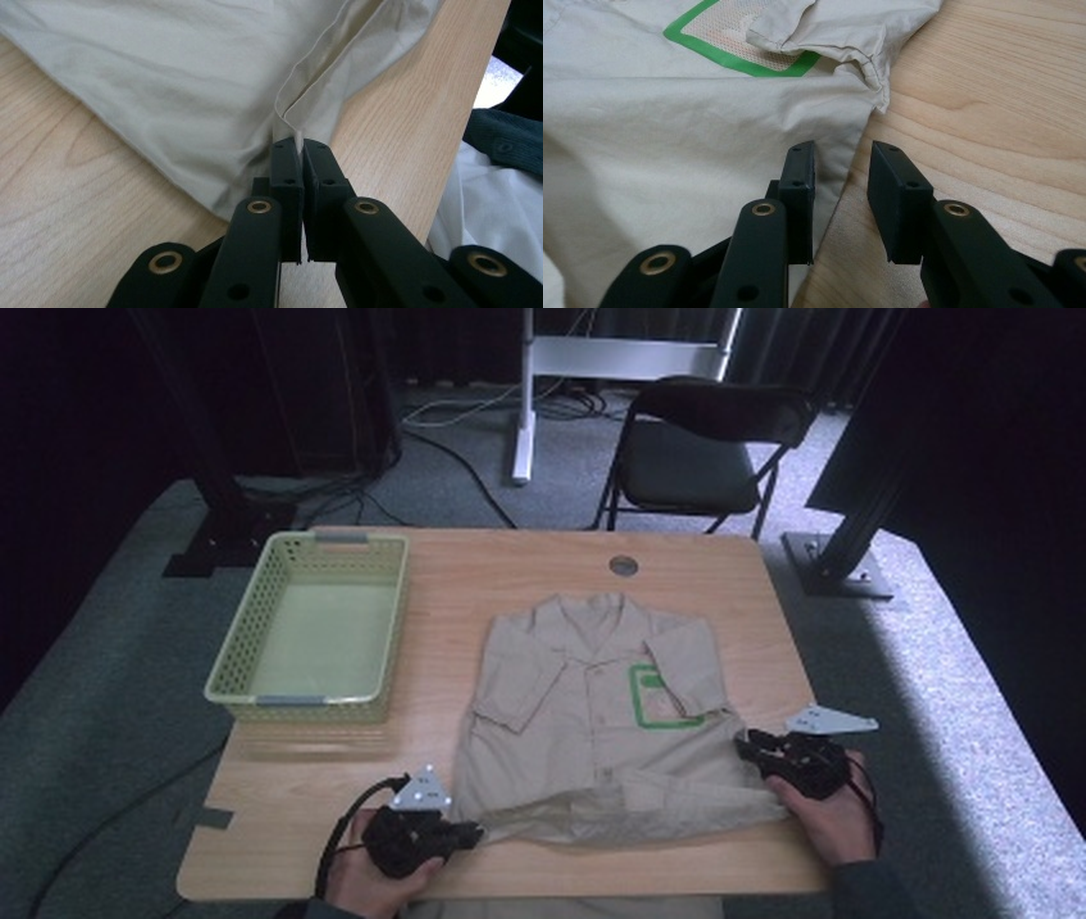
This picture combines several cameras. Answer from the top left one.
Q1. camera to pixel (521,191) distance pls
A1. 0.258 meters

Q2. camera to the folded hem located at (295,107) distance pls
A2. 0.121 meters

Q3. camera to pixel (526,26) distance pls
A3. 0.320 meters

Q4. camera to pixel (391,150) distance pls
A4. 0.137 meters

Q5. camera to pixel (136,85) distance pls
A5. 0.116 meters

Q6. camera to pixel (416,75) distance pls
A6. 0.164 meters

